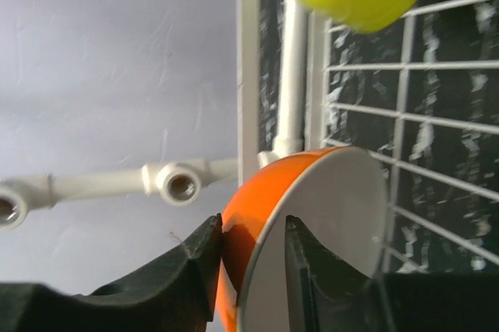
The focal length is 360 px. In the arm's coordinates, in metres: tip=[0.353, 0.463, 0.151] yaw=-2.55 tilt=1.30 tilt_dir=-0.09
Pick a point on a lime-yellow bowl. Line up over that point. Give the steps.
Lime-yellow bowl: pixel (362, 4)
Going straight down, the gripper lands at: (253, 224)
Error right in the image ≈ -0.025 m (measured parallel to the ground, though from here the point appears right of the landing spot)
Error up in the image ≈ 0.097 m
Image right, in the arm's axes = (cos(yaw), sin(yaw)) = (cos(-2.55), sin(-2.55)) = (-0.830, -0.558)
Image up, in the arm's axes = (-sin(yaw), cos(yaw)) = (0.558, -0.830)
Move = error right * image right + error up * image up = -0.025 * (-0.830, -0.558) + 0.097 * (0.558, -0.830) = (0.075, -0.067) m
Goal = tip + move = (0.353, 0.463) + (0.075, -0.067) = (0.428, 0.396) m
Distance to move = sqrt(0.075^2 + (-0.067)^2) = 0.101 m
Lined up before the move (within 0.02 m)? 0.101 >= 0.02, so no
